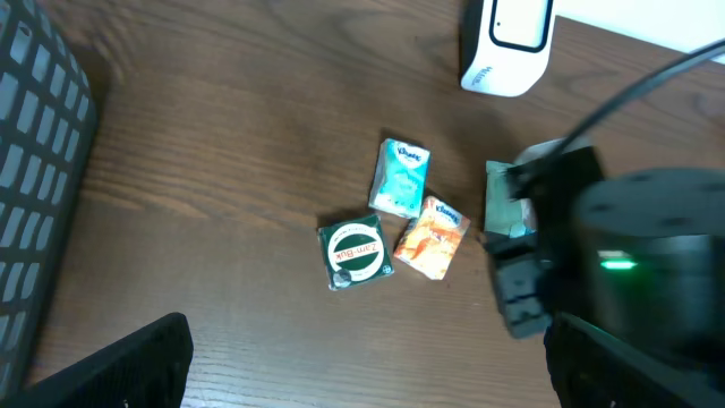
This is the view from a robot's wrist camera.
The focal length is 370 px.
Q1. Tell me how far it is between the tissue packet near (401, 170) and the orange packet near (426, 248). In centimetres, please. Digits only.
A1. 8.4

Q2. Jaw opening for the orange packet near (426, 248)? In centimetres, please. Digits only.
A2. 5.3

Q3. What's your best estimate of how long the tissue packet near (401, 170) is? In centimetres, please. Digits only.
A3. 7.6

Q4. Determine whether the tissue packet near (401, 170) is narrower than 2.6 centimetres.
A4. no

